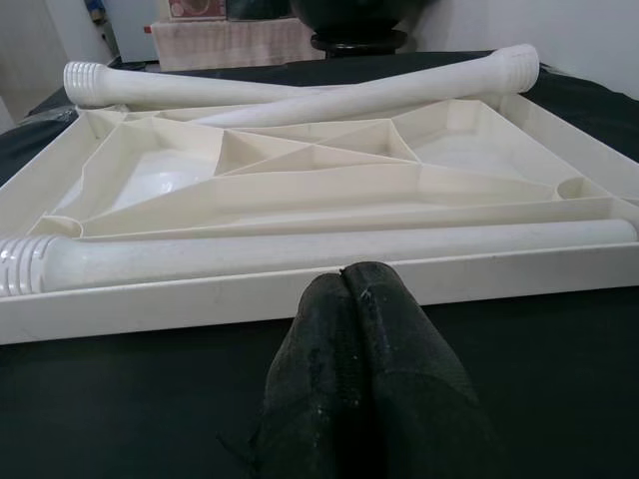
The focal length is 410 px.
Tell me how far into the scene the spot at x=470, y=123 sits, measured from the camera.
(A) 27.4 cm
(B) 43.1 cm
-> B
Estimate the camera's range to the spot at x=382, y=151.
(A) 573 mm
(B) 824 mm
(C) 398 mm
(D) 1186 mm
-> C
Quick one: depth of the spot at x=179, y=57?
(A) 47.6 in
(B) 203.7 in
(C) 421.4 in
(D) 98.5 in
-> A
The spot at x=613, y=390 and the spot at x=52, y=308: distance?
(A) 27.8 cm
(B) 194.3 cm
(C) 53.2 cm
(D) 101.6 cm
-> A
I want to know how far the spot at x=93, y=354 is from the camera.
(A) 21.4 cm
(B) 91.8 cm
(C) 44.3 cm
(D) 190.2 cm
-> A
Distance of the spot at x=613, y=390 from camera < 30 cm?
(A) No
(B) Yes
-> B
